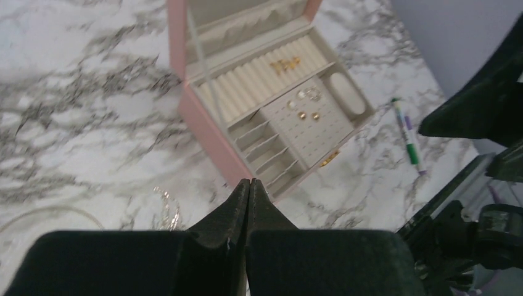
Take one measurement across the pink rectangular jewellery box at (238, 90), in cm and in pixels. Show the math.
Physical size ≈ 24.2 cm
Endpoints: (183, 118), (329, 47)
Size in the image = √((329 − 183)² + (118 − 47)²) = 162 px
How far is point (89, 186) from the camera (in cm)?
30.3
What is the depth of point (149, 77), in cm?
36.6
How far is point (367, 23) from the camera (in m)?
0.60
